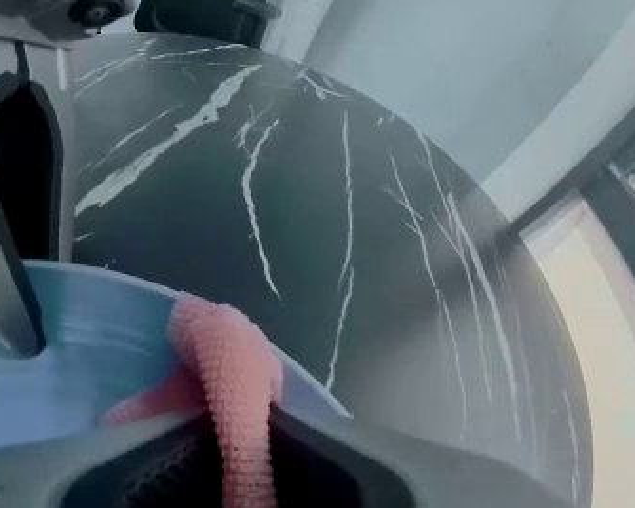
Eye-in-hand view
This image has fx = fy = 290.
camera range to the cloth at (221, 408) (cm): 8.0
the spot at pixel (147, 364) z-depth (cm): 10.1
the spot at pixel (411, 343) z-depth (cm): 18.8
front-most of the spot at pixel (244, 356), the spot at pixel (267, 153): spot at pixel (244, 356)
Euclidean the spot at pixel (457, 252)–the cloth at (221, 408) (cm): 28.6
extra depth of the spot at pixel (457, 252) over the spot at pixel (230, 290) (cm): 15.7
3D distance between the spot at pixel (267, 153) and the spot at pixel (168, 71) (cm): 15.7
